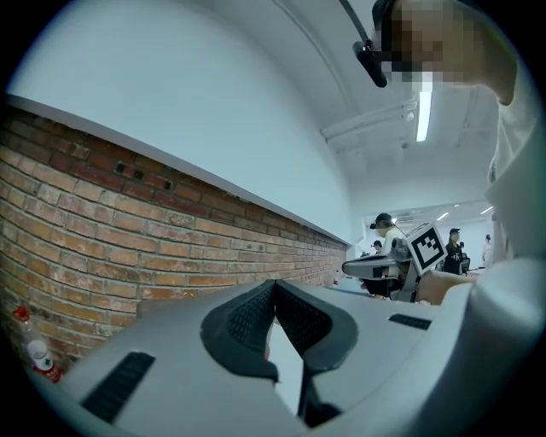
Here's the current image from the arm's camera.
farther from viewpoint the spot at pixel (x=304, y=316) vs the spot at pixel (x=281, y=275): The spot at pixel (x=281, y=275).
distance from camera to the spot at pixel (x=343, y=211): 193.5 centimeters.
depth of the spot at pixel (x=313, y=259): 125.7 centimeters.
